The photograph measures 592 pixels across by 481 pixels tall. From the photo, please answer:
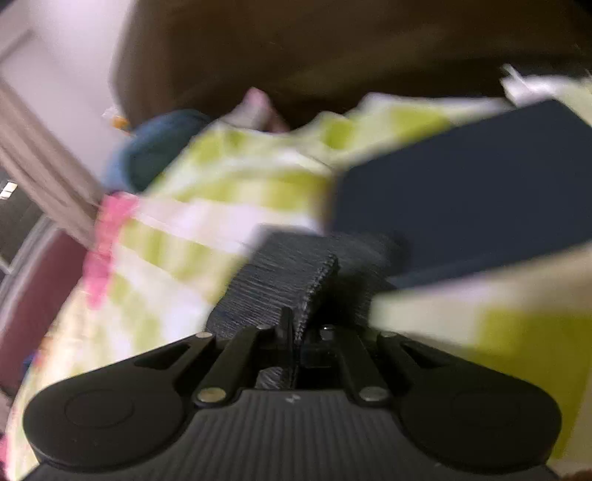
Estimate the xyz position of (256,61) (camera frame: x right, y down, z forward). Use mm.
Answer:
(-64, -320, 390)

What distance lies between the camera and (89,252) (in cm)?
154.5

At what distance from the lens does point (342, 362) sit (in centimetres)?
7.3

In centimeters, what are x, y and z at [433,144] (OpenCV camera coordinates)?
(11.6, -8.6, 19.6)

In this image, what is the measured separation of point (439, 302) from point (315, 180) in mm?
167

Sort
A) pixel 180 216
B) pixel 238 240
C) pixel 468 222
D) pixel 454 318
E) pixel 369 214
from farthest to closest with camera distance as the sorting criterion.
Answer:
1. pixel 180 216
2. pixel 238 240
3. pixel 369 214
4. pixel 468 222
5. pixel 454 318

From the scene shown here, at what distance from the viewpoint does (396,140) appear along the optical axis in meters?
0.236

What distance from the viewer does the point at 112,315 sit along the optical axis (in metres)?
0.415

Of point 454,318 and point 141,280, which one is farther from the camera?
point 141,280

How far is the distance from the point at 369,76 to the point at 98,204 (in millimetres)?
2005

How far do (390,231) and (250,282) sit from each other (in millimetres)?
103

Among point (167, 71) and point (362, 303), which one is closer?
point (362, 303)

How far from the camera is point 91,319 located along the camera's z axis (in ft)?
1.580

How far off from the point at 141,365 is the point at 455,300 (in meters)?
0.130

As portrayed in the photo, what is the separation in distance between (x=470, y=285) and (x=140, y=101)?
1.046m

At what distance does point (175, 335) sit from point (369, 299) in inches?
7.55

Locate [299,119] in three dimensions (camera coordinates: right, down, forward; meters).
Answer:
(0.010, -0.223, 0.439)

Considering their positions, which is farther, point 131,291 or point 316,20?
point 131,291

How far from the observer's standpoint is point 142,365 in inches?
2.61

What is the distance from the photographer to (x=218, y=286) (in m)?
0.245

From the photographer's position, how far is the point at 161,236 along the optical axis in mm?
370

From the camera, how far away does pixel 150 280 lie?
366 millimetres

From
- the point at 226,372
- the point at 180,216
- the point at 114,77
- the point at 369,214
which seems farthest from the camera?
the point at 114,77
